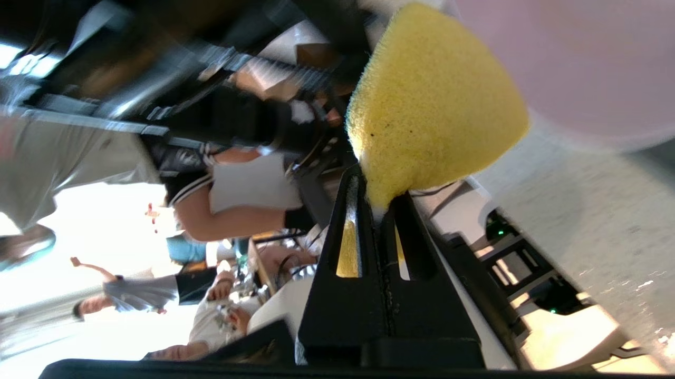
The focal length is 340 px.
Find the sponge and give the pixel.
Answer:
(433, 106)

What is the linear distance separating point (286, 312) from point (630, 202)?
250 mm

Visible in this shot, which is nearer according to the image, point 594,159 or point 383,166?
point 383,166

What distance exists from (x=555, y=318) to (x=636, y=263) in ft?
2.893

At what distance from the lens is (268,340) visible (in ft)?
0.766

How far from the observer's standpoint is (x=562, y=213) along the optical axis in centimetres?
26.7

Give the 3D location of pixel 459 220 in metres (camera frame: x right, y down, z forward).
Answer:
(0.417, 0.100, 1.157)

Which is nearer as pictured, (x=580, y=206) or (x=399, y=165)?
(x=399, y=165)

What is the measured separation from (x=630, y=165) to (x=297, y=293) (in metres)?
0.249

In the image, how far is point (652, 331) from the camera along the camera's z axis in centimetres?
23.4

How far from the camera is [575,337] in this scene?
2.997ft

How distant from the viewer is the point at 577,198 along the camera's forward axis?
25.6cm

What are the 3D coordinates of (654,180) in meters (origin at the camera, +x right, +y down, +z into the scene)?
(0.205, -0.007, 0.216)

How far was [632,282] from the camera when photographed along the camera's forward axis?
23.7cm

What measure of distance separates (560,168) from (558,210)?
35 millimetres

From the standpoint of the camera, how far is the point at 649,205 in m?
0.221

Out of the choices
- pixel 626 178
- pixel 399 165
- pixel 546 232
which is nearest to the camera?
pixel 399 165

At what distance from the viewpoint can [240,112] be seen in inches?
16.13
